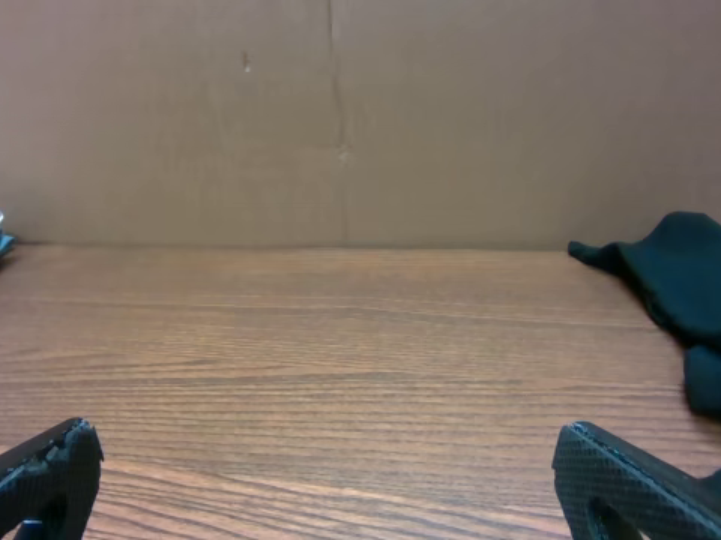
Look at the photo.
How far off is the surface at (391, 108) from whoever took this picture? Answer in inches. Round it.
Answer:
22in
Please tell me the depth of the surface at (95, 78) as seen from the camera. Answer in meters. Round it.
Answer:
0.58m
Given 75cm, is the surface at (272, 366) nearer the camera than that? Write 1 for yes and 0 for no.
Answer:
1
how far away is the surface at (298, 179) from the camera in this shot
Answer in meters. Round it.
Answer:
0.61m
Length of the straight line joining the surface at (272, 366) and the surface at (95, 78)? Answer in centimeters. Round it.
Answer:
43cm
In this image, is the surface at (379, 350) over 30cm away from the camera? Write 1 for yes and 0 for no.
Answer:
1
